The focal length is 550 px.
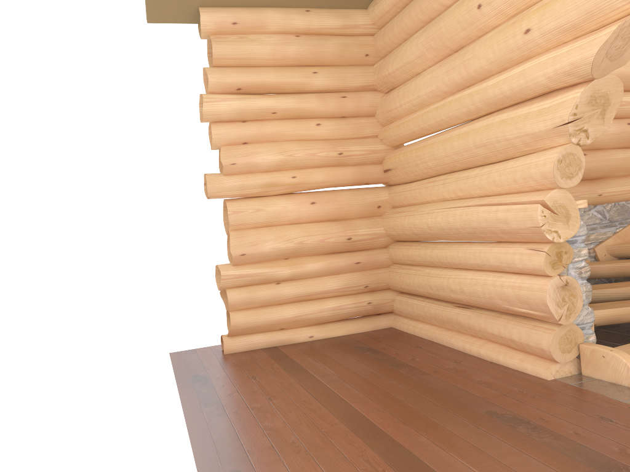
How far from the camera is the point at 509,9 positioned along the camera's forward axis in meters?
4.84

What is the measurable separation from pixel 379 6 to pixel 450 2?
155 centimetres

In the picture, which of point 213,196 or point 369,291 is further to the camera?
point 369,291

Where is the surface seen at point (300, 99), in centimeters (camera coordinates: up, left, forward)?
(177, 19, 707)

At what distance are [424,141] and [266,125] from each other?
2030 millimetres

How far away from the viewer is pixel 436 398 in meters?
4.50

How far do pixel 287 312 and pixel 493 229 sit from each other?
302 cm

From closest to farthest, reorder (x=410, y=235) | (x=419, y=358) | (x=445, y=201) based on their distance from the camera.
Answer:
(x=419, y=358), (x=445, y=201), (x=410, y=235)

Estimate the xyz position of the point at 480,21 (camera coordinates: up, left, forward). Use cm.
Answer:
(204, -157, 520)

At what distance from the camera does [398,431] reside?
390 centimetres

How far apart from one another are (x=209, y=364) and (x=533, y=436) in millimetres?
3956

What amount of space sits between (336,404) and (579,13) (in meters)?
3.59

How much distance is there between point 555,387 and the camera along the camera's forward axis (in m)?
4.47

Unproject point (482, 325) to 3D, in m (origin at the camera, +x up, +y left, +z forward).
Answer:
(-0.92, -1.72, 5.60)

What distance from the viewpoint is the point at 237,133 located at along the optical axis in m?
6.93

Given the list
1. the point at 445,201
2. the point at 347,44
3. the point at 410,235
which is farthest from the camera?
the point at 347,44

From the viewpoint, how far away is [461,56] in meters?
5.47

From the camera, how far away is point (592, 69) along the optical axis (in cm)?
404

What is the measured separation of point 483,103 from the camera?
5280 mm

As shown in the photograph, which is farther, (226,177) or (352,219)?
(352,219)

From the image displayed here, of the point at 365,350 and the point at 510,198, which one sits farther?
the point at 365,350

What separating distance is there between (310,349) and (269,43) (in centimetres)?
391

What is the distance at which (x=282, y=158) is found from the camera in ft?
23.2
